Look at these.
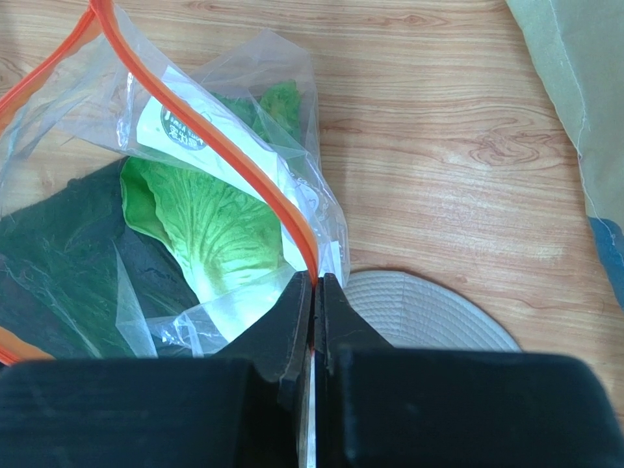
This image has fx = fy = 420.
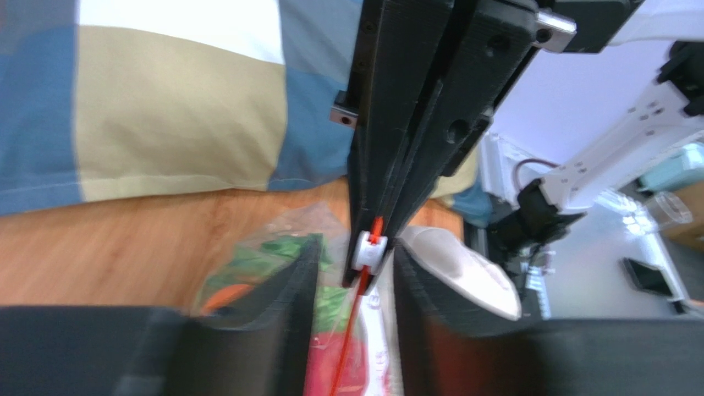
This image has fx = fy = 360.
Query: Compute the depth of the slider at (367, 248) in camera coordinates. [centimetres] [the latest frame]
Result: Approximately 15.2 centimetres
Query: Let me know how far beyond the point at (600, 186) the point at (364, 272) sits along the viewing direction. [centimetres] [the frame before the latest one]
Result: Approximately 8.6 centimetres
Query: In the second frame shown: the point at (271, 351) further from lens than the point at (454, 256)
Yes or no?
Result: No
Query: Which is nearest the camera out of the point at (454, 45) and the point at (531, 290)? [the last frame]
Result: The point at (454, 45)
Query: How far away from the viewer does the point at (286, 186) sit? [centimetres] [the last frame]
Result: Approximately 48.1 centimetres
